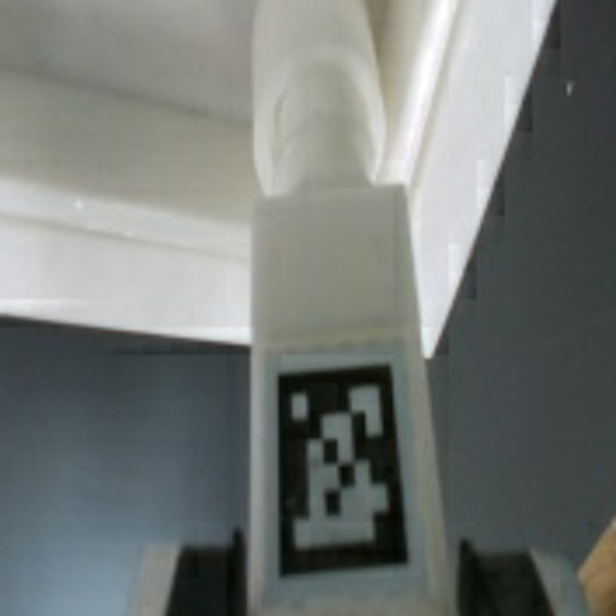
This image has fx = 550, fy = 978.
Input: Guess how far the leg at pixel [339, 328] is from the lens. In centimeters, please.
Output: ~8.0 centimeters
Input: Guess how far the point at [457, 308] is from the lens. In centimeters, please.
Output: ~20.9 centimeters
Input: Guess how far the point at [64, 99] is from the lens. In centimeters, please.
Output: ~15.2 centimeters
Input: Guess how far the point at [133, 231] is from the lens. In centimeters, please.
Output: ~14.4 centimeters
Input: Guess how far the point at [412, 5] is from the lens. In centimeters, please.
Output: ~13.2 centimeters
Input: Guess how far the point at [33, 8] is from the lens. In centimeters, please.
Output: ~14.5 centimeters
